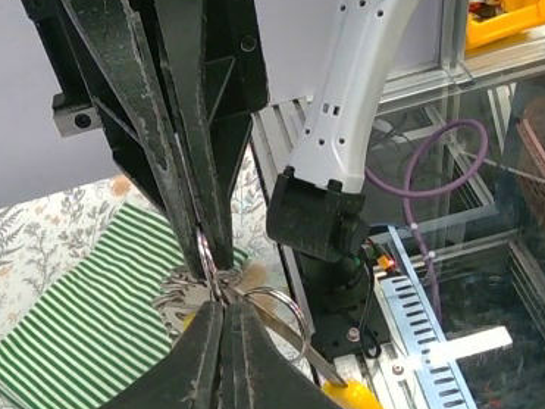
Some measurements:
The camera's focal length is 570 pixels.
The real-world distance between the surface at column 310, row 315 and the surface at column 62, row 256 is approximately 34.1 cm.
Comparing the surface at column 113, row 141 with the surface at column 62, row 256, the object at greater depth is the surface at column 62, row 256.
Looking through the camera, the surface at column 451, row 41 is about 82.0 cm away.
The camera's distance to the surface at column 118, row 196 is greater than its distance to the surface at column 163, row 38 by 63.1 cm.
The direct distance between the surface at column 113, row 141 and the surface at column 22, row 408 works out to 49.5 cm.
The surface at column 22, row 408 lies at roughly 57.9 cm from the camera.
